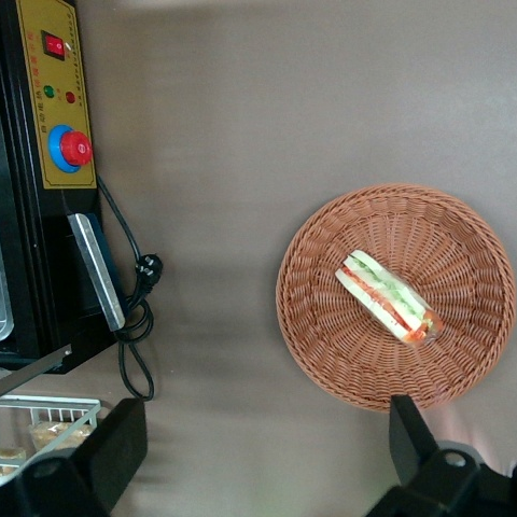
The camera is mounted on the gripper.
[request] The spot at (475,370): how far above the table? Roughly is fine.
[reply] about 54 mm
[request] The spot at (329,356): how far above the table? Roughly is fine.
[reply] about 27 mm
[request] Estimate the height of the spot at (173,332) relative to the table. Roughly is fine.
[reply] about 0 mm
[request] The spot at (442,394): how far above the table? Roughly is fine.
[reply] about 50 mm
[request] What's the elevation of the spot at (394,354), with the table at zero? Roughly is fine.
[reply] about 16 mm
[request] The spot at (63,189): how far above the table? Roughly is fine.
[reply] about 77 mm
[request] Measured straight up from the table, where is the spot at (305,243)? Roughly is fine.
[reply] about 49 mm
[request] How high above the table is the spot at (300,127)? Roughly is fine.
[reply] about 0 mm
